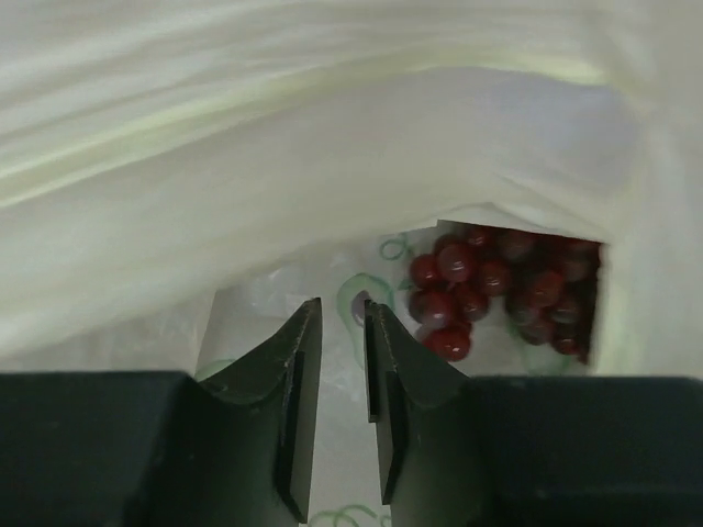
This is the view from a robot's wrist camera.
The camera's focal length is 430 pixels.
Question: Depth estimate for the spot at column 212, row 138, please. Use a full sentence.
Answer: Seen from the camera, the spot at column 212, row 138 lies at a depth of 21.4 cm.

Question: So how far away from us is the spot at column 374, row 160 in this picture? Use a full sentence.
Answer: From the lens, the spot at column 374, row 160 is about 22.0 cm away.

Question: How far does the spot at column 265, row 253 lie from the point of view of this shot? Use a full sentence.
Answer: The distance from the camera to the spot at column 265, row 253 comes out to 21.8 cm.

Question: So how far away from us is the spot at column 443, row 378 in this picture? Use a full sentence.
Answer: In this image, the depth of the spot at column 443, row 378 is roughly 8.3 cm.

